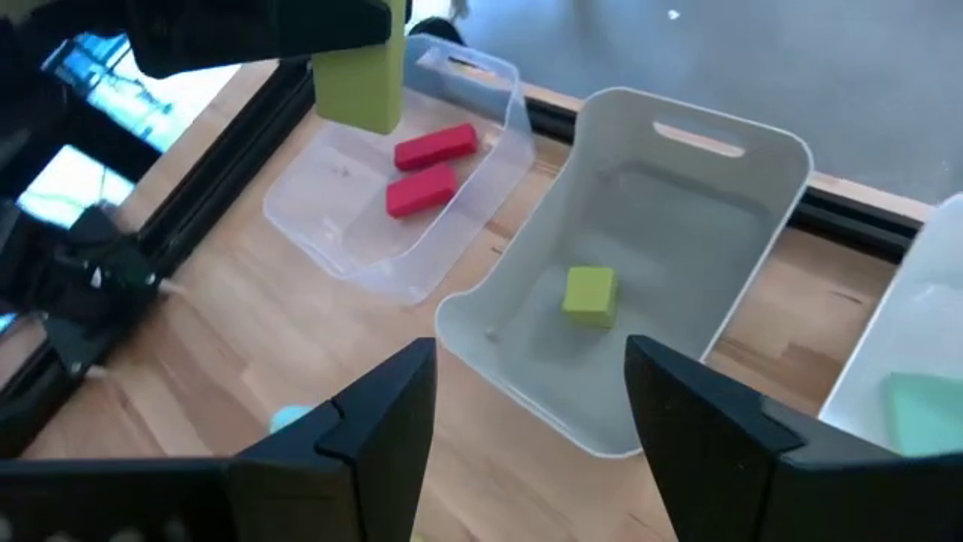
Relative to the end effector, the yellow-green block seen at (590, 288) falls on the right.
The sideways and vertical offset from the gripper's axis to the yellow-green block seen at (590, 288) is 5.4 cm to the right and 6.5 cm down.
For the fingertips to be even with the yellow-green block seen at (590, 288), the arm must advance 19.8 cm.
